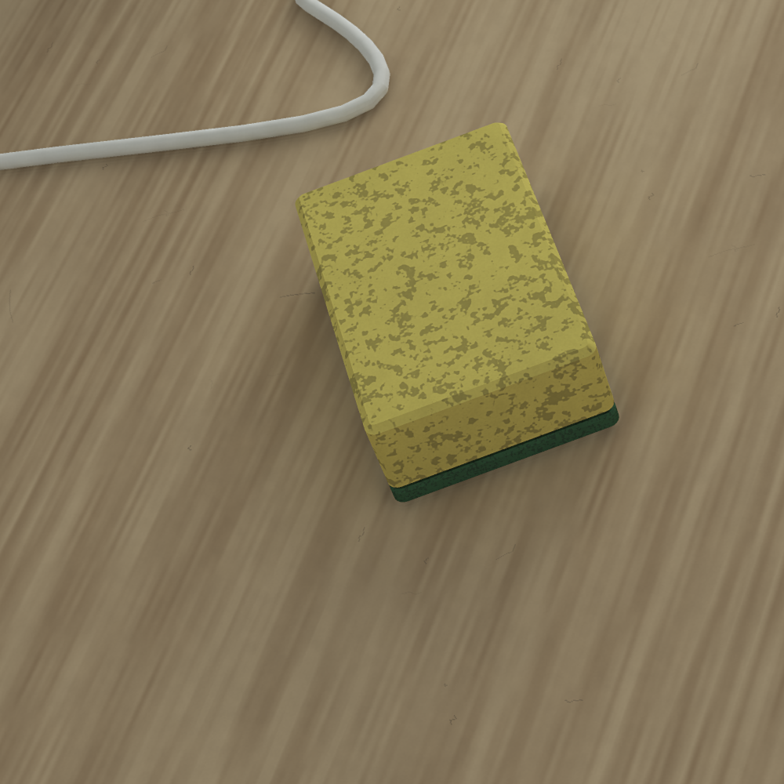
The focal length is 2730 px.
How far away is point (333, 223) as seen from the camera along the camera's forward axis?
842mm

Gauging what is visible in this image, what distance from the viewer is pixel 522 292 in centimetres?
80.0

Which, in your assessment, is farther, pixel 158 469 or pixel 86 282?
pixel 86 282

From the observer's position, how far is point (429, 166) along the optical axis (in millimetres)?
847

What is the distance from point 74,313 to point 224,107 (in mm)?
99

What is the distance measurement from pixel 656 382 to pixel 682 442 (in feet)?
0.085

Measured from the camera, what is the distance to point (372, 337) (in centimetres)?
80.5

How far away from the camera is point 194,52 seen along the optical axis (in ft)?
3.188

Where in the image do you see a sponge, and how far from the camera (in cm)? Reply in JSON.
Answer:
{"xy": [454, 313], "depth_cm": 80.2}

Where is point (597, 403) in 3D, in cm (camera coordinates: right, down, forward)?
(6.0, 0.3, 79.3)

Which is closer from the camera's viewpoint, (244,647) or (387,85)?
(244,647)

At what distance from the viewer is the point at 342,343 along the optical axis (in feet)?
2.649

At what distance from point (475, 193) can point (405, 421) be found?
0.089 metres

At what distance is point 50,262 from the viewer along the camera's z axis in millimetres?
919

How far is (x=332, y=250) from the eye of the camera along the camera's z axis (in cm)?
83.4

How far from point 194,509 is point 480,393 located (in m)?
0.103

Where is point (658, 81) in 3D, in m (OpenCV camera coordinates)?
(0.087, -0.102, 0.895)

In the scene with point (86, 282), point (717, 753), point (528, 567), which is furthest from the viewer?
point (86, 282)
